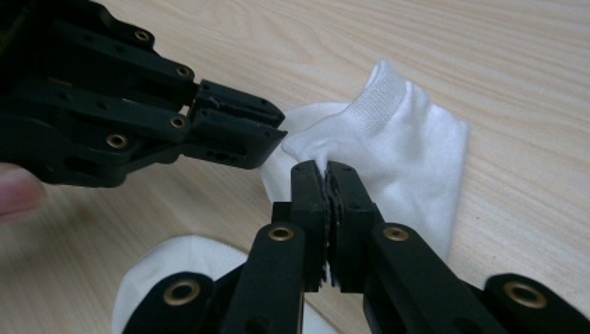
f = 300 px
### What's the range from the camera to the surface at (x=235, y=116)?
5.0 inches

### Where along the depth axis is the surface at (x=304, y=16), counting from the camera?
8.9 inches

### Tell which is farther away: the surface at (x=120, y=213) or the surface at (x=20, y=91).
the surface at (x=120, y=213)

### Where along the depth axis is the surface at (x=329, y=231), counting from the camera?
3.3 inches

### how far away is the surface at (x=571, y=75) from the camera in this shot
6.5 inches

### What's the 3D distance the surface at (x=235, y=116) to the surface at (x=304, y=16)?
5.4 inches

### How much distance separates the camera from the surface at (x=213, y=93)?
4.9 inches

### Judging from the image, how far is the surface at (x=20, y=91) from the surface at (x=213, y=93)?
2.3 inches

